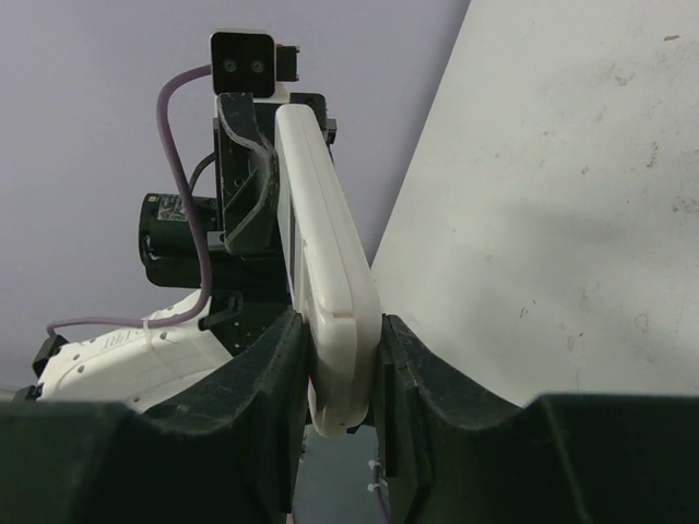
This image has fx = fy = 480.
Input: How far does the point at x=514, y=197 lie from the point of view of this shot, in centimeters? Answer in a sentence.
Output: Measured from the camera, the point at x=514, y=197 is 47.1 centimeters away.
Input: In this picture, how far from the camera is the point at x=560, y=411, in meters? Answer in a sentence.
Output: The estimated depth of the point at x=560, y=411 from the camera is 0.034 meters.
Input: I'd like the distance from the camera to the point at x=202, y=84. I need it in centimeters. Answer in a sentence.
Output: The point at x=202, y=84 is at a depth of 64.8 centimeters.
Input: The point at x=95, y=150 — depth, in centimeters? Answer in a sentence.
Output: From where the picture was taken, the point at x=95, y=150 is about 63.6 centimeters away.
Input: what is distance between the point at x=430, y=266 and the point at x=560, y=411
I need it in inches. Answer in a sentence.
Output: The segment joining the point at x=430, y=266 and the point at x=560, y=411 has a length of 22.1 inches.
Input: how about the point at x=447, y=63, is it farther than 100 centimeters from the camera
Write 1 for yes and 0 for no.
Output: 0
